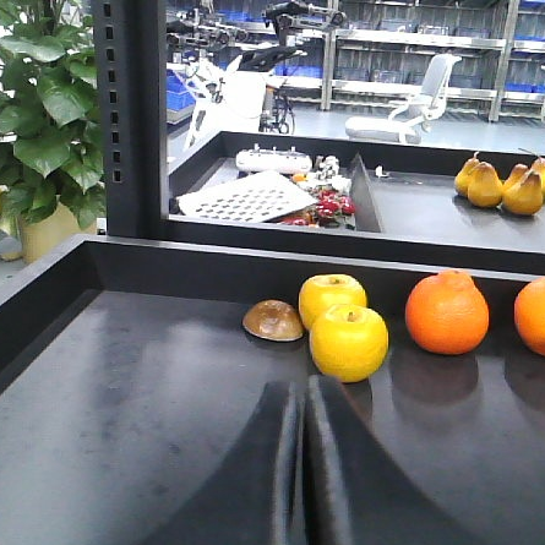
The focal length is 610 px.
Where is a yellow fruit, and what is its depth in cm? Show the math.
Location: (349, 337)
Opposite edges: (348, 304), (348, 382)
Apparent size = 382 - 304 = 78 px
Real size ≈ 9.0 cm
Depth = focal length · real size / apparent size = 610 · 9.0 / 78 = 70.4 cm
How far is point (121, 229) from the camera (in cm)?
88.1
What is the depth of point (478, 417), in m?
0.633
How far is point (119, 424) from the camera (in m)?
0.591
